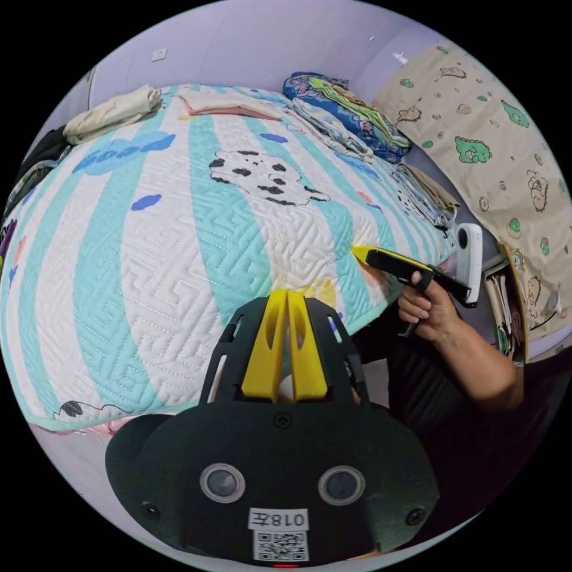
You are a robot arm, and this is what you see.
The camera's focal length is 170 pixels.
1. Find a bed and give the pixel.
(149, 250)
2. What's the depth of point (228, 209) in this frame?
Measured from the camera, point (228, 209) is 24.6 cm away.
